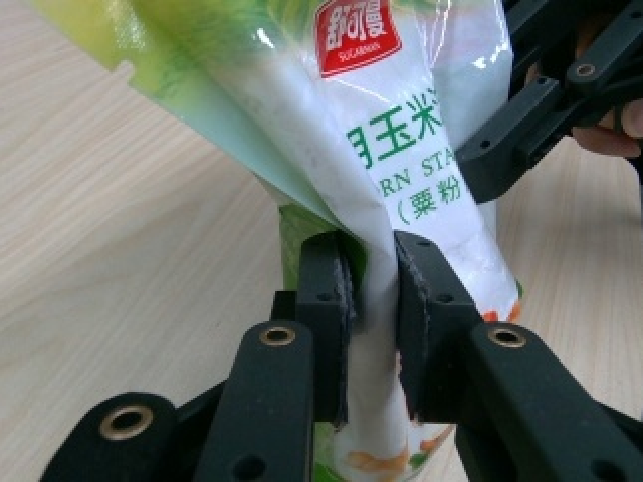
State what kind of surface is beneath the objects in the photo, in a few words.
a light wood-grain surface

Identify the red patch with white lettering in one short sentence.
It is the brand logo printed on the plastic packaging.

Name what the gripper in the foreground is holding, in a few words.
a bag of corn starch

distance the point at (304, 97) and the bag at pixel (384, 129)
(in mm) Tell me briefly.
Straight line: 25 millimeters.

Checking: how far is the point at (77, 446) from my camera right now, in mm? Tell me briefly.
About 53 millimeters from the camera.

